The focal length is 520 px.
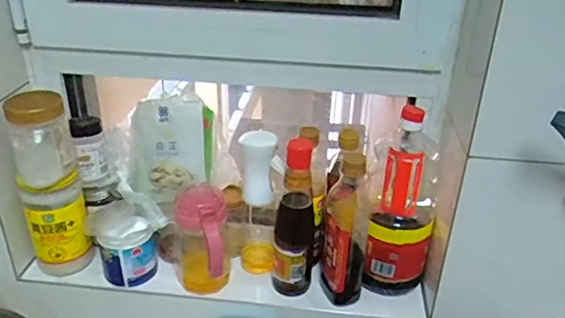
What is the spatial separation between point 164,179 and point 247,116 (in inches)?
6.95

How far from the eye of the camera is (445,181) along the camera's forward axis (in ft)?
2.45

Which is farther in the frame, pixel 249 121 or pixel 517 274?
pixel 249 121

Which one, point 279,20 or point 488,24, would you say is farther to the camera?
point 488,24

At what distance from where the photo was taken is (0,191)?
774 millimetres

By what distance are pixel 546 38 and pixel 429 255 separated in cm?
36.2

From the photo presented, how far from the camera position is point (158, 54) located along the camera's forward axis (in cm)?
79.2

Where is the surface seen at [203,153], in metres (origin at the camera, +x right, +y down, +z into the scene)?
(-0.126, -0.008, 0.831)

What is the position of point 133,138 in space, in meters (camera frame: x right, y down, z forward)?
(-0.240, -0.032, 0.845)

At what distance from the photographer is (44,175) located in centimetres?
73.9

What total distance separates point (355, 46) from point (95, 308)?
1.889ft

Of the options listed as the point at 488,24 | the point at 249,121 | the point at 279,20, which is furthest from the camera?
the point at 249,121

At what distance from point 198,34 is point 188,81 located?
0.09 metres

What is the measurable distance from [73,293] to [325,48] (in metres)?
0.55

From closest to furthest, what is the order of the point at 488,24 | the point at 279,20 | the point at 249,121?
1. the point at 279,20
2. the point at 488,24
3. the point at 249,121

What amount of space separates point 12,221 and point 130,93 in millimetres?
360

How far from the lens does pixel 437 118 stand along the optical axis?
2.626 ft

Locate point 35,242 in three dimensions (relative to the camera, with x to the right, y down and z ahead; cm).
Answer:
(-38.3, 12.9, 81.1)

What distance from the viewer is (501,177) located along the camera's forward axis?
652mm

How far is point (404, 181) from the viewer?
74.1 centimetres

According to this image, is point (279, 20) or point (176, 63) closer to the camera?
point (279, 20)

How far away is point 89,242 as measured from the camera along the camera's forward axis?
2.743 ft

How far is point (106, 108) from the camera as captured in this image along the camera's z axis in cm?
109.2
